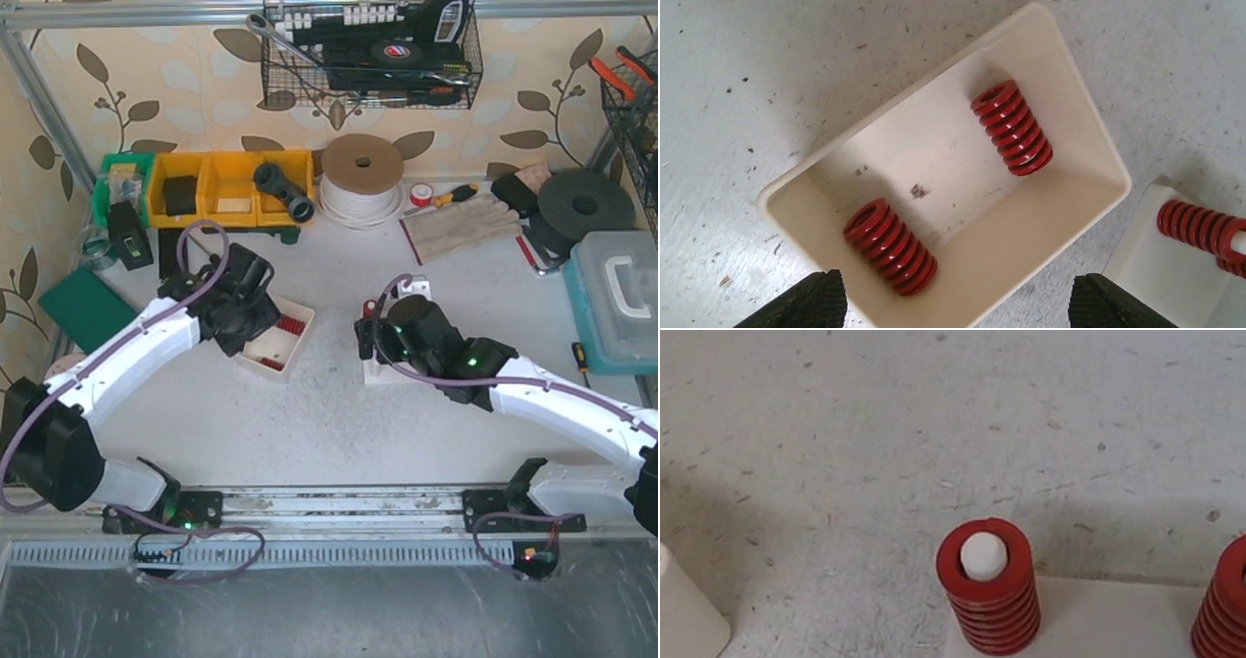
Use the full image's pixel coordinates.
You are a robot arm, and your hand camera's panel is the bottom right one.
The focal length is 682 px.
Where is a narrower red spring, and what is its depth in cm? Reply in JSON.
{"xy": [987, 589], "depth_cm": 20.7}
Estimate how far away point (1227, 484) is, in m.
0.27
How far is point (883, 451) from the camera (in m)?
0.32
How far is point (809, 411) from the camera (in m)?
0.34
